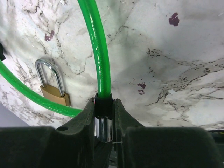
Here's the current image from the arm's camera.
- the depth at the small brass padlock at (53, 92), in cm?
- About 24.8 cm.
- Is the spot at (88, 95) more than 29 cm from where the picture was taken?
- No.
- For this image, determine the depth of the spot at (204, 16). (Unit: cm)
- About 9.6 cm.
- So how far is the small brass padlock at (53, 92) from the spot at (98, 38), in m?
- About 0.174 m.
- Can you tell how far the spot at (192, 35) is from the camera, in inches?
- About 4.2 in.
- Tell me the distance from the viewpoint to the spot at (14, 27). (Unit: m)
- About 0.189 m.
